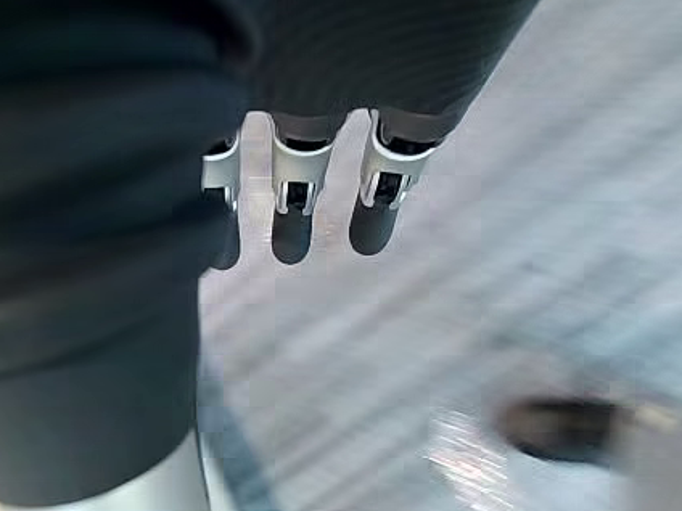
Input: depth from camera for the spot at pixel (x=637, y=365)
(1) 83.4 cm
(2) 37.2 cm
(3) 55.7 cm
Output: (3)
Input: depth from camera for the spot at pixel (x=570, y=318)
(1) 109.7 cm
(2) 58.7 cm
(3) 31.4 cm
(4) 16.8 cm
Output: (2)
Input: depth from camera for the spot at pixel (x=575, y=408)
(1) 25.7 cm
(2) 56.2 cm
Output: (2)
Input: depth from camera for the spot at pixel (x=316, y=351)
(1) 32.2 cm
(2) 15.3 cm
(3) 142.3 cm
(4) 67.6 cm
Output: (4)
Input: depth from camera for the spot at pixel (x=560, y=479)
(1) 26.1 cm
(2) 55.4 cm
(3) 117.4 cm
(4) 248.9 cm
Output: (2)
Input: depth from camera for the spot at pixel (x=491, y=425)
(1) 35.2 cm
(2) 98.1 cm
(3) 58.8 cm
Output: (3)
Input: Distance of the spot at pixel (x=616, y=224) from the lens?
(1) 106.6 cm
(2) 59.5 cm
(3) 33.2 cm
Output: (2)
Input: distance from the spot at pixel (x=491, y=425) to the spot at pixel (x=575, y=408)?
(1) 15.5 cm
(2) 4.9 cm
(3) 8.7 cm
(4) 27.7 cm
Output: (3)
